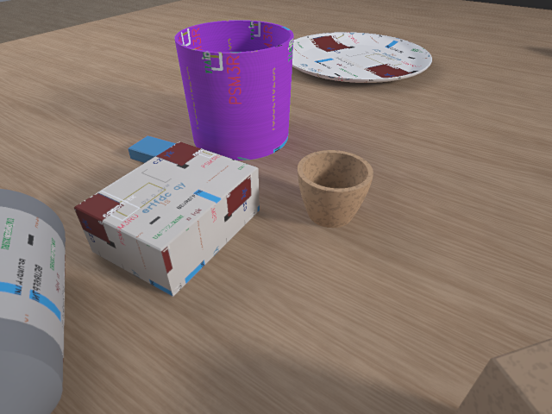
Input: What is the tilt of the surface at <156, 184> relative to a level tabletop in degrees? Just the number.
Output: 0
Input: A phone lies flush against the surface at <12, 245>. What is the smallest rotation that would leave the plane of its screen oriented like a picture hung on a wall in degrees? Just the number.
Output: 50
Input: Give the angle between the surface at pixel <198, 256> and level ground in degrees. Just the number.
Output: 90
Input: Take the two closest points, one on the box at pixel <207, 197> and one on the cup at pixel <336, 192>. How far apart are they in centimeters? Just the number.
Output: 2.5
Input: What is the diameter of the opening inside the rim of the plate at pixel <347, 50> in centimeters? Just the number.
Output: 18.9
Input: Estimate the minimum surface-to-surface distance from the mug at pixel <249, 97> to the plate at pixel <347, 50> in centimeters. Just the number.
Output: 10.1
